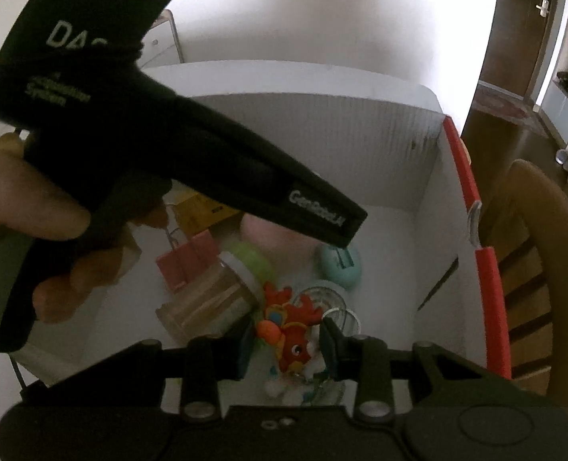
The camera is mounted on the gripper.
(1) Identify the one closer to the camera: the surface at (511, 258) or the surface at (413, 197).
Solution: The surface at (413, 197).
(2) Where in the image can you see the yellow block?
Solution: (201, 214)
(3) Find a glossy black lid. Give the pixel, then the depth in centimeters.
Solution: The camera can't see the glossy black lid from here.
